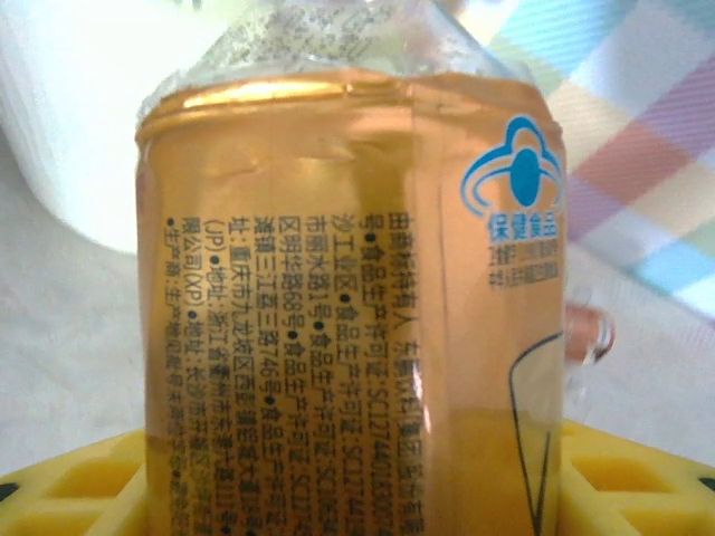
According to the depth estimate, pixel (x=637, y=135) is 46.9 centimeters from the camera.
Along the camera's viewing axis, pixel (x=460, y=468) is 5.6 centimeters out.
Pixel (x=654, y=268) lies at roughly 60.3 centimeters from the camera.
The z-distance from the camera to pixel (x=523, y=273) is 6.0 centimeters.
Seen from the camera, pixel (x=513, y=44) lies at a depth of 43.2 centimeters.
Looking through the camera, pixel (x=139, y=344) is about 31.4 centimeters away.
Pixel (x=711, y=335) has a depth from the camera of 62.6 centimeters.
